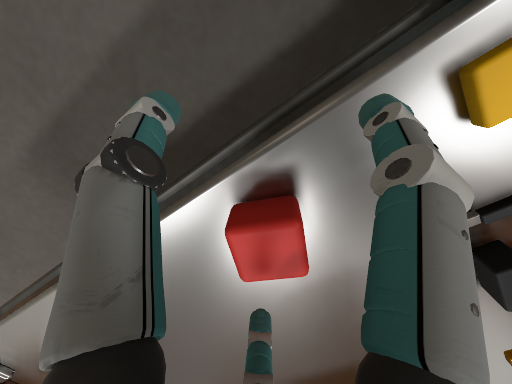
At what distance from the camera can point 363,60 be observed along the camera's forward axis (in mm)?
209

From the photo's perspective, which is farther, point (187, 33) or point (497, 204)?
point (187, 33)

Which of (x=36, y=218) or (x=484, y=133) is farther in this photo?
(x=36, y=218)

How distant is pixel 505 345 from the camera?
0.313 metres

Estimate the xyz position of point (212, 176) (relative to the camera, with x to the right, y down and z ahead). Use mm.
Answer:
(-45, -16, 221)

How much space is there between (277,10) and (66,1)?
829 mm

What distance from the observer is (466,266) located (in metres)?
0.041

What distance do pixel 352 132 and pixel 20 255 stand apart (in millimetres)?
2322

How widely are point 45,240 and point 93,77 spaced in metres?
1.222

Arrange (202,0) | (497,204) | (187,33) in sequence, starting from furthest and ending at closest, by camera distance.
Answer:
(187,33) > (202,0) > (497,204)

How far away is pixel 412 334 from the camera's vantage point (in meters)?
0.035

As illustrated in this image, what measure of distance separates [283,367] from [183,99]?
102.7 centimetres

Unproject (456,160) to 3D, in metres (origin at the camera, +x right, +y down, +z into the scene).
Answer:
(0.179, -0.028, 0.190)

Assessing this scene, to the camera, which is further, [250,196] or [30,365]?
[30,365]

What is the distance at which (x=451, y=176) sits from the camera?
53 mm

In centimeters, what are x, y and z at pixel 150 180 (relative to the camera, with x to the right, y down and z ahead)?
(-3.0, -0.3, 6.1)

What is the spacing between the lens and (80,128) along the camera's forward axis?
42.29 inches

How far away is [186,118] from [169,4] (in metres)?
0.421

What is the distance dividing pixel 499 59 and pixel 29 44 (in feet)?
4.846

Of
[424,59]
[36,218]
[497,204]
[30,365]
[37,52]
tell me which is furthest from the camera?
[36,218]

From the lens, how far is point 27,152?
1.156 meters

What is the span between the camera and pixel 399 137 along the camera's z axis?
68 mm

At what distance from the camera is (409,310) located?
38 millimetres
